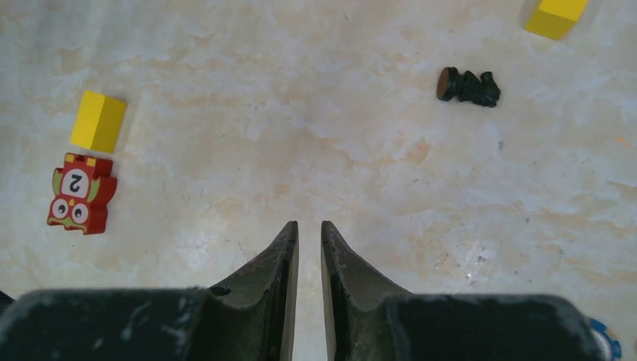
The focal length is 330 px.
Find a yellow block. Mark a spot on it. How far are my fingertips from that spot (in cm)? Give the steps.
Where the fingertips would meet: at (310, 227), depth ≈ 14.9 cm
Yellow block: at (100, 113), depth ≈ 28.5 cm
Ahead = object depth − fingertip depth = 28.5 − 14.9 = 13.6 cm
Right of the fingertips ≈ -19.0 cm
Down from the fingertips ≈ -8.2 cm
Straight-line distance = √(ahead² + right² + down²) = √(13.6² + (-19.0)² + (-8.2)²) = 24.8 cm
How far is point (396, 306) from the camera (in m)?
0.034
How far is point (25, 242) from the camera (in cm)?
32.4
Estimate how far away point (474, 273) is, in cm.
23.1
